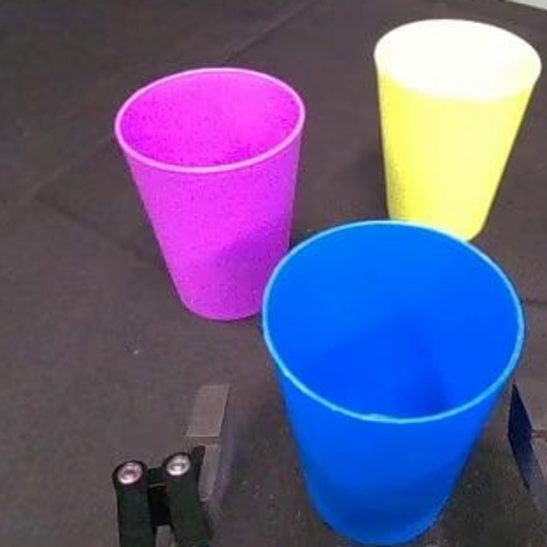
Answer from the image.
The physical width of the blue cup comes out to 0.060 m.
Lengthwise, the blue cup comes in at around 0.085 m.
